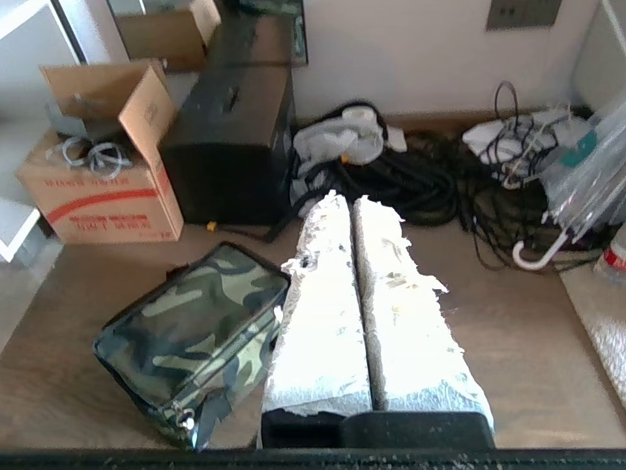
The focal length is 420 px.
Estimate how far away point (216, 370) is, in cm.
62.4
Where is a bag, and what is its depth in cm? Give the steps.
Location: (182, 346)
Opposite edges: (137, 406), (264, 260)
Apparent size = sqrt((264 - 137)^2 + (406 - 260)^2) = 194 px
Real size ≈ 29.7 cm
Depth = focal length * real size / apparent size = 420 * 29.7 / 194 = 64.3 cm
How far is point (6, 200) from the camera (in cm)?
98.7
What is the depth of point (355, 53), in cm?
111.8
